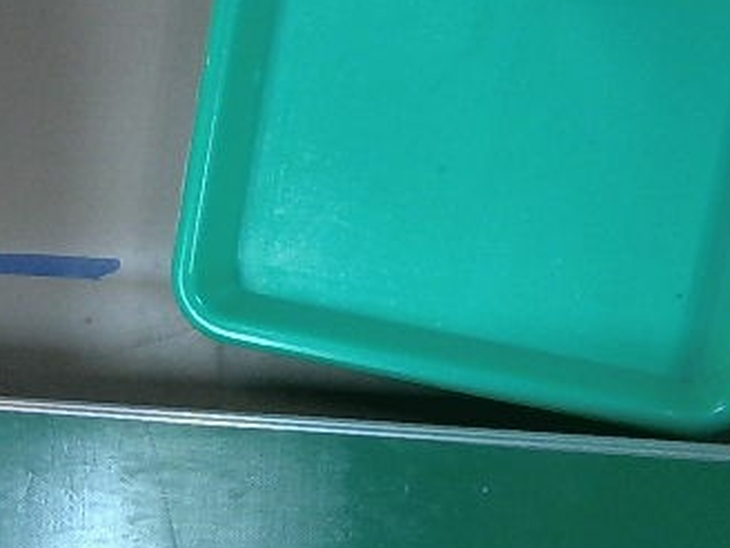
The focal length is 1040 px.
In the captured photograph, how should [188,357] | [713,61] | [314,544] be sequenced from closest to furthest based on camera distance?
[314,544] → [713,61] → [188,357]

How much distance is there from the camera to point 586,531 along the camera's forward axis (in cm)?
37.9

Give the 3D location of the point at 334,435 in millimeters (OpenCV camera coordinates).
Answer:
(-11, 62, 393)

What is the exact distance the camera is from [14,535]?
0.416 m

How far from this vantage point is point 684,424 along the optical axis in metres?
0.413

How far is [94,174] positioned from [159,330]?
7.6cm

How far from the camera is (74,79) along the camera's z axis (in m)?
0.480

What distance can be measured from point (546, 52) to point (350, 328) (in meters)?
0.144

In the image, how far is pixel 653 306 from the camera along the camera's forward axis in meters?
0.437

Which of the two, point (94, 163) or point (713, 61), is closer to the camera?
point (713, 61)

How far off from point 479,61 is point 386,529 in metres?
0.200

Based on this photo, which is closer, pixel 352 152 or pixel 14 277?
pixel 352 152

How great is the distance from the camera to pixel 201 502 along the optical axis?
15.86 inches

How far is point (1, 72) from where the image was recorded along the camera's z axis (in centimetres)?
48.6

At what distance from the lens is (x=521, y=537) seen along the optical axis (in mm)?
383

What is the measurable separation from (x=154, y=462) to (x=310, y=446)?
0.206 ft

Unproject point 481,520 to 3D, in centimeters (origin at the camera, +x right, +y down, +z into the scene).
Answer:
(4.4, 9.3, 38.5)

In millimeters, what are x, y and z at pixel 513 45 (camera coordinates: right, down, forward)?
(63, -96, 444)

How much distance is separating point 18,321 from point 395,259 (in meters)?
0.179

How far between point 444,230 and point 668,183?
3.82 inches

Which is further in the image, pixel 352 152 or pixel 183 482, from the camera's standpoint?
pixel 352 152

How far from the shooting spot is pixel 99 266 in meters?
0.481

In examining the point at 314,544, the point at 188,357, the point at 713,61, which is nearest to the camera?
the point at 314,544
